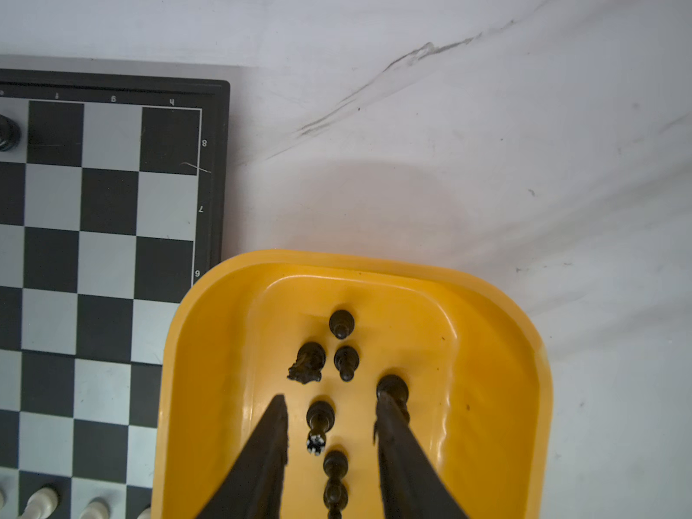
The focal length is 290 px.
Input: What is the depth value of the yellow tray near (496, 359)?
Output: 15.1 centimetres.
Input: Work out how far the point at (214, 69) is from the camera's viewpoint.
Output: 17.6 centimetres.
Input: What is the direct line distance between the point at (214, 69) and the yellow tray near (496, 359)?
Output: 22.6 centimetres.
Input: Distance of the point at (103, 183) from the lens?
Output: 16.2 centimetres.
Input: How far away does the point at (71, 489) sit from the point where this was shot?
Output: 17.8 centimetres.
